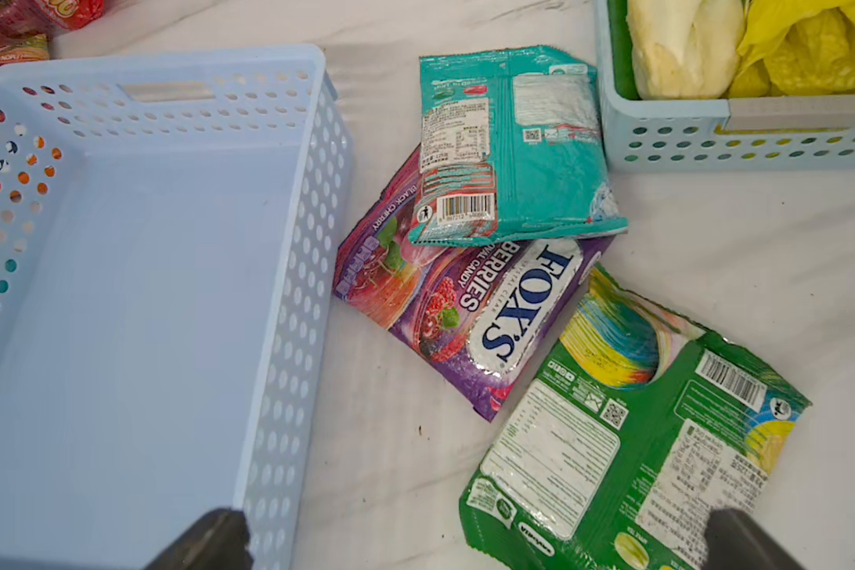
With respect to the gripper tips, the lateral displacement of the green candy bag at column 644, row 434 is 9 cm to the right.
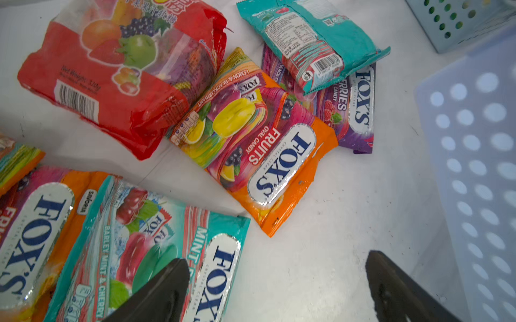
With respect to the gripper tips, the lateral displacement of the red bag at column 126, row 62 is 12 cm to the left.
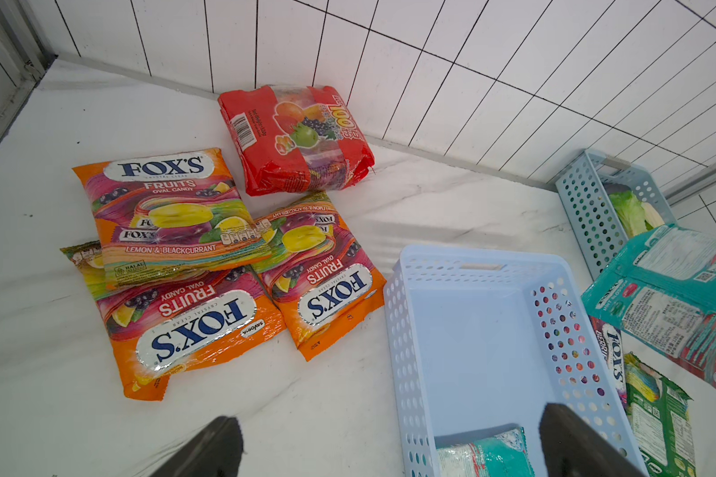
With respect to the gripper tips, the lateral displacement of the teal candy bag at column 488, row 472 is 3 cm to the right.
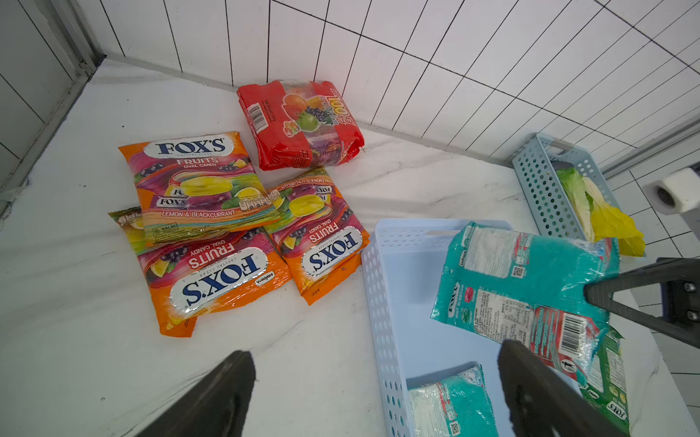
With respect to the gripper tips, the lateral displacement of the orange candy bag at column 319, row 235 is 6 cm to the left.
